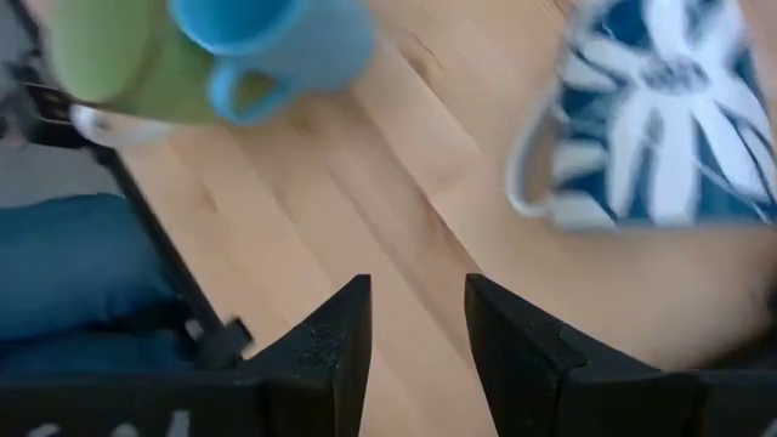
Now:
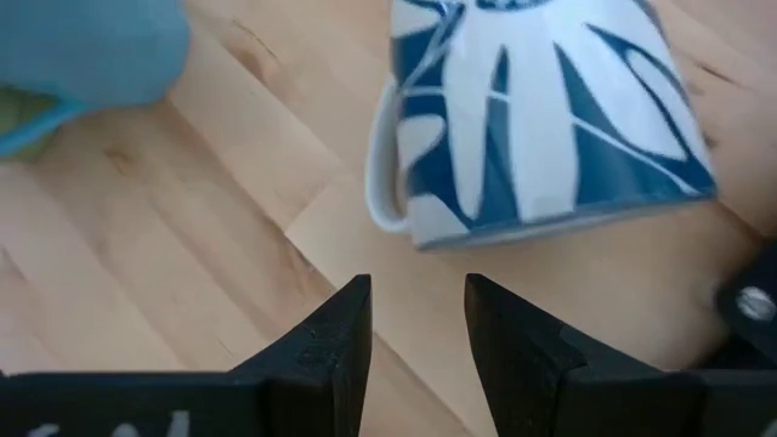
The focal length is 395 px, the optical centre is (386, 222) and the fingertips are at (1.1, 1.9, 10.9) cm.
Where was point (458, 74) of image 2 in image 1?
[624, 123]
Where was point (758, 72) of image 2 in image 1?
out of view
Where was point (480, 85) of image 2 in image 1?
[636, 133]
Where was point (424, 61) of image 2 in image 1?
[591, 106]
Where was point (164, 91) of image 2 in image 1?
[348, 84]
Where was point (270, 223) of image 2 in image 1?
[419, 192]
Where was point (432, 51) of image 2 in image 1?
[607, 104]
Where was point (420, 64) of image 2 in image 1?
[587, 107]
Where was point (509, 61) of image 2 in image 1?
[664, 127]
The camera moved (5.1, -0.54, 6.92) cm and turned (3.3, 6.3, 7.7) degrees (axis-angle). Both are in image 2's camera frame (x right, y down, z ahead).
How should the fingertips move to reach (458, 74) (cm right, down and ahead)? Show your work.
Match in image 1: (624, 123)
Lens distortion: small
With the camera's turn undone = (624, 123) rotated by (-3.3, -6.3, -7.7) degrees = (553, 126)
Parallax in x = 553 − 458 = 95 px
Pixels from centre = 553 − 386 = 167 px
Depth = (focal length × move right − pixels from centre × move ahead) ÷ parallax = (395 × 5.1 − 167 × 6.92) ÷ 95 = (2014.5 − 1155.64) ÷ 95 = 858.86 ÷ 95 = 9.0 cm
Right of the camera = (x − centre x) × depth ÷ focal length = (458 − 386) × 9.0 ÷ 395 = 1.6 cm
Down from the camera = (y − centre y) × depth ÷ focal length = (74 − 222) × 9.0 ÷ 395 = -3.4 cm
Offset = (right, down, depth) − fingertips = (1.6, -3.4, 9.0) − (1.1, 1.9, 10.9) = (0.5, -5.3, -1.9) cm
Between the fingers? no
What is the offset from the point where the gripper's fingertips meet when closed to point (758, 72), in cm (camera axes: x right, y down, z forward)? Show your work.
Match in image 1: out of view, so can't triangulate
Depth ≈ 14.5 cm
Right of the camera ≈ 13.8 cm
Down from the camera ≈ -5.6 cm
Offset = (right, down, depth) − fingertips = (13.8, -5.6, 14.5) − (1.1, 1.9, 10.9) = (12.7, -7.5, 3.6) cm
Between the fingers? no
